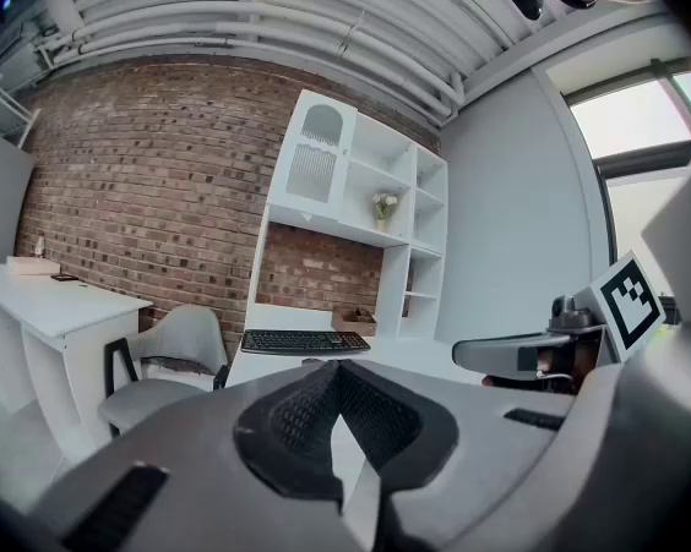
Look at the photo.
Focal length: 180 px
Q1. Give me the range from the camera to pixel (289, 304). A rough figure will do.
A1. It's roughly 39 inches from the lens.

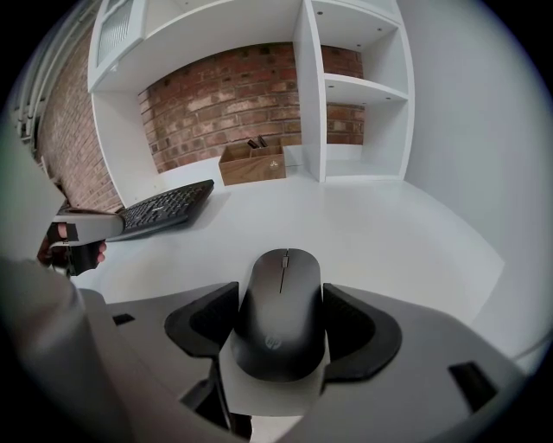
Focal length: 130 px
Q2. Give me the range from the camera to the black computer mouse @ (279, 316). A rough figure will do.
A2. It's roughly 3 inches from the lens.

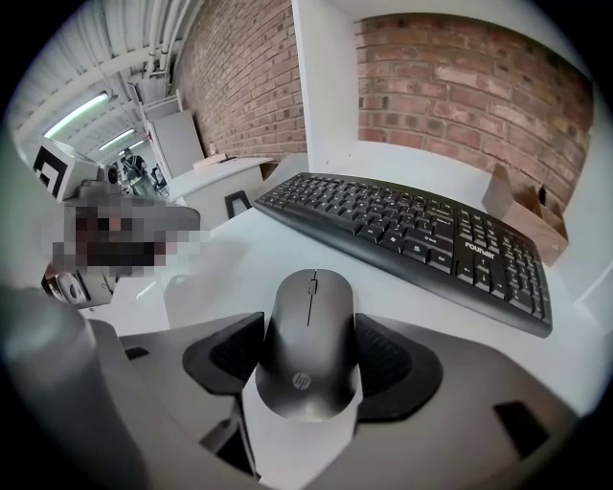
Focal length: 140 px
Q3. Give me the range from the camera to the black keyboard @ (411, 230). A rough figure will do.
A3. It's roughly 5 inches from the lens.

